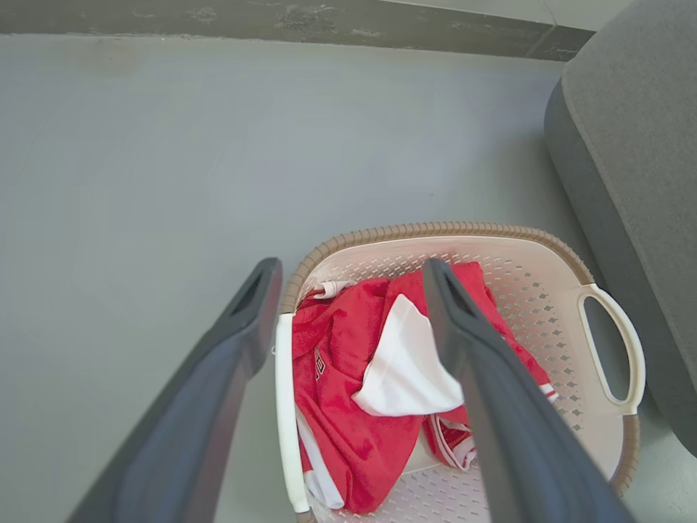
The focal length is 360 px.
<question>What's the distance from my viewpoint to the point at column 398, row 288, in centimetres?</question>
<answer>29.5 centimetres</answer>
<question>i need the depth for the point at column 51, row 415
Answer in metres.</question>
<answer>0.280 metres</answer>
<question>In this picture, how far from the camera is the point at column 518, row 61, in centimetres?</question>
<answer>66.5 centimetres</answer>
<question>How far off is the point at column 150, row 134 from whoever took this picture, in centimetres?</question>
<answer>38.6 centimetres</answer>
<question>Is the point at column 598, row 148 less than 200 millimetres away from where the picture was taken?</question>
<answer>no</answer>
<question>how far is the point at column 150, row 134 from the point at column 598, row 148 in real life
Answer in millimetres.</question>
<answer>500 millimetres</answer>
